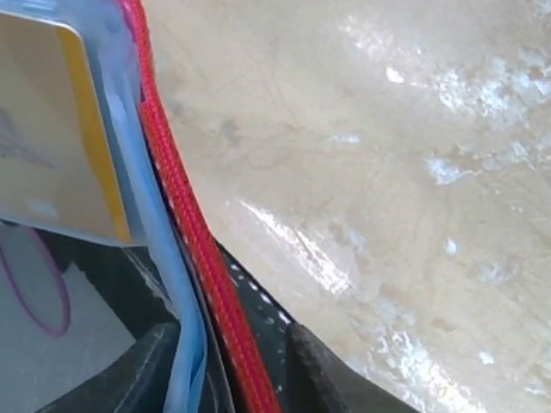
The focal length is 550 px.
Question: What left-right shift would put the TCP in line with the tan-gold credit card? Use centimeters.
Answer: left by 4.3 centimetres

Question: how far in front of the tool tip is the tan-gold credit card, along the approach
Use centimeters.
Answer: approximately 1.7 centimetres

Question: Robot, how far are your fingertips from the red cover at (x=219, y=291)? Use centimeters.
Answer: approximately 4.9 centimetres

